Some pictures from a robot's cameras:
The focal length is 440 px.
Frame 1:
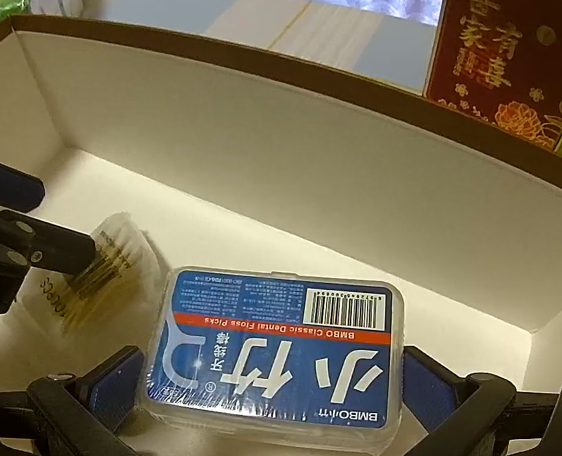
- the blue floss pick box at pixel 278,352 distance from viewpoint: 0.122 m
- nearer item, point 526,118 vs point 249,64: point 249,64
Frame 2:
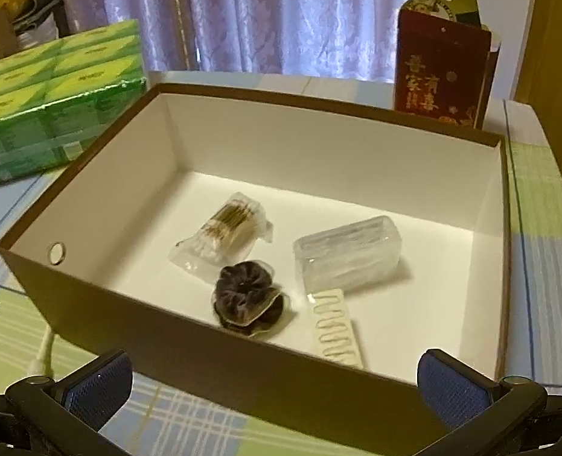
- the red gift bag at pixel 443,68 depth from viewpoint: 0.441 m
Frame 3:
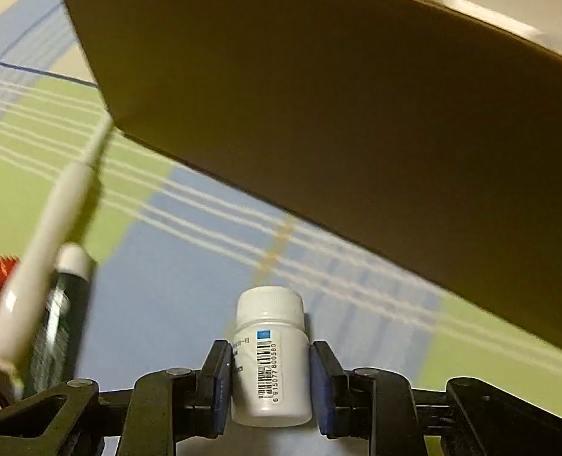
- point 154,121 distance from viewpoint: 0.206 m
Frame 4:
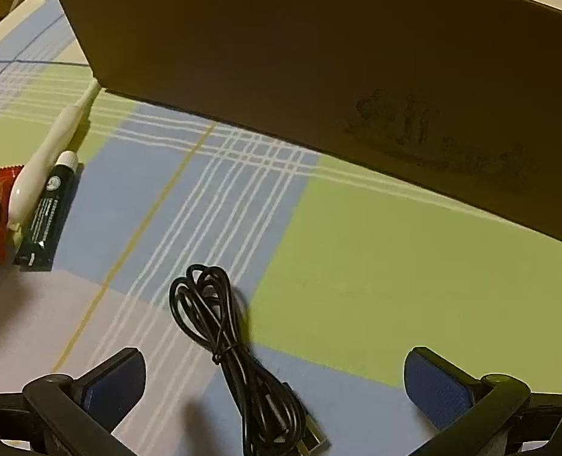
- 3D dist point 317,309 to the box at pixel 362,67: 0.109 m
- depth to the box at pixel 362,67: 0.189 m
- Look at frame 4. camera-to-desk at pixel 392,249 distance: 0.210 m
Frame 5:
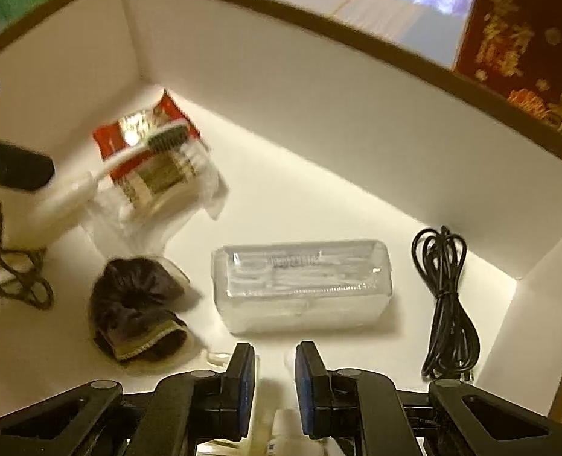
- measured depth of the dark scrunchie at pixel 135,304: 0.224 m
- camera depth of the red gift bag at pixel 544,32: 0.249 m
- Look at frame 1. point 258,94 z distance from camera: 0.182 m
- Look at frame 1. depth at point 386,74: 0.342 m
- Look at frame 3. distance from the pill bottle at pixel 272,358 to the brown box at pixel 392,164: 0.071 m
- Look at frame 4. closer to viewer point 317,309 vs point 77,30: point 317,309
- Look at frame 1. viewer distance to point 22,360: 0.211 m
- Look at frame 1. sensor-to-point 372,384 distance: 0.115 m
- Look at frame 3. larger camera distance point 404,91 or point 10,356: point 10,356
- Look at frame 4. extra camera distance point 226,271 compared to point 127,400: 0.104 m
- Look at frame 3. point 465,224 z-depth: 0.142 m
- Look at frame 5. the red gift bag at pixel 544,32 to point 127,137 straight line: 0.296 m
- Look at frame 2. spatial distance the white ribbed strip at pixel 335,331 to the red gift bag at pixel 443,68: 0.308 m
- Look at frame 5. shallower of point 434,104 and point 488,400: point 488,400
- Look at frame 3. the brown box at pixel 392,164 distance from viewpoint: 0.141 m
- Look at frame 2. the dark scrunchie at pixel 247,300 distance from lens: 0.337 m
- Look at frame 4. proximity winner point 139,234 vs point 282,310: point 282,310
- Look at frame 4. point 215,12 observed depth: 0.204 m
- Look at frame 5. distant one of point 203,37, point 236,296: point 203,37
